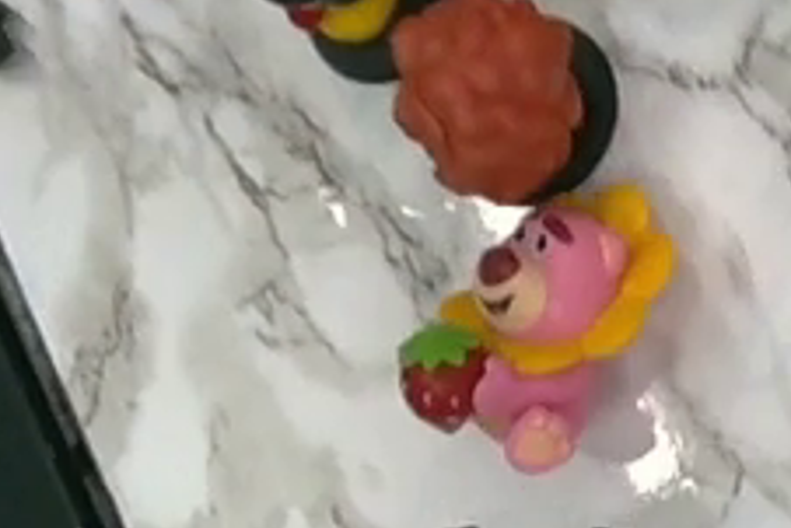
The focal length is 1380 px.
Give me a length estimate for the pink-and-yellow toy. 6.1 centimeters
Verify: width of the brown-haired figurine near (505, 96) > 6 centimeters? nope
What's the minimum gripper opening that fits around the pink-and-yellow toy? 3.5 centimeters
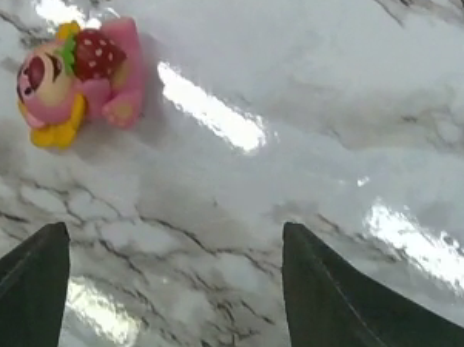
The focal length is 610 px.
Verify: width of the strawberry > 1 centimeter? yep
